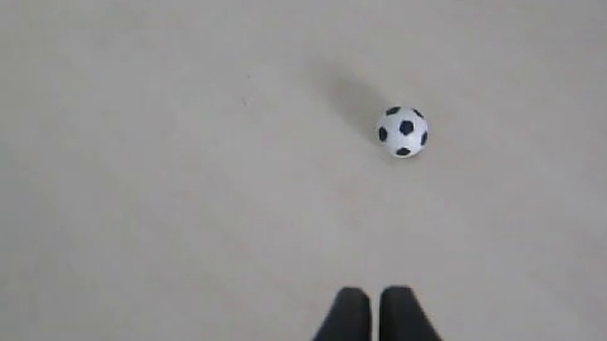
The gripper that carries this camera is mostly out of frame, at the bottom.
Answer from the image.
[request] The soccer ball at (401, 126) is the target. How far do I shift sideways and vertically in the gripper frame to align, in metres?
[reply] Right 0.018 meters / down 0.050 meters.
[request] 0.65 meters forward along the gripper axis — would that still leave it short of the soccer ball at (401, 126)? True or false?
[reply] False.
